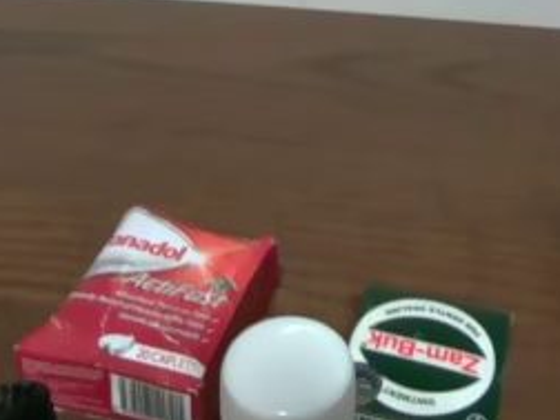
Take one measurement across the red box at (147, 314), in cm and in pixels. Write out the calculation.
Physical span ≈ 8.2 cm
Endpoints: (102, 418), (187, 225)
Apparent span = √((187 - 102)² + (418 - 225)²) = 211 px
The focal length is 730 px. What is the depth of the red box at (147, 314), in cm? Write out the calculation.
Distance from the camera = focal length · physical span / apparent span = 730 · 8.2 / 211 = 28.4 cm
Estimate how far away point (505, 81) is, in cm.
53.0
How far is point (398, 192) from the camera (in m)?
0.407
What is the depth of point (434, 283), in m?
0.347
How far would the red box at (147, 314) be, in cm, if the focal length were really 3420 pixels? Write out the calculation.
Distance from the camera = focal length · physical span / apparent span = 3420 · 8.2 / 211 = 132.9 cm
